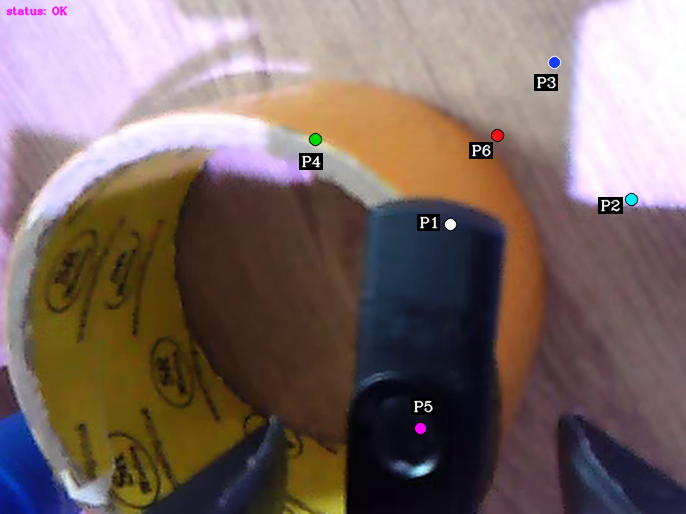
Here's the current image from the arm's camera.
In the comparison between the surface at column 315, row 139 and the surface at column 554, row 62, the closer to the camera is the surface at column 315, row 139.
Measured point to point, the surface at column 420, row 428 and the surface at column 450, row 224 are 2.8 cm apart.
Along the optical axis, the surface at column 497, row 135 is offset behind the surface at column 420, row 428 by 4.5 cm.
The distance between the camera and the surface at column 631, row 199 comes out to 15.3 cm.
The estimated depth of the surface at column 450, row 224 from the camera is 10.6 cm.
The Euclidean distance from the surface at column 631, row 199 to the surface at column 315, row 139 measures 6.7 cm.
